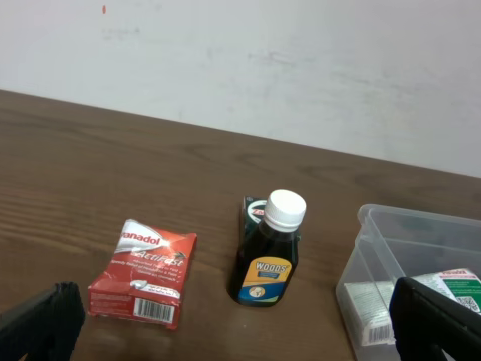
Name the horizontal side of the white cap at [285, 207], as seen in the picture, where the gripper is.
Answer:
Left
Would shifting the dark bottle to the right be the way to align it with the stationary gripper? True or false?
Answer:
False
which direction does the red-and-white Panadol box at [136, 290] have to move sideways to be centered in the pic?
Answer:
Right
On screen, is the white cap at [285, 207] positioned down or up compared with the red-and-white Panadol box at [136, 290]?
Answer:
Up
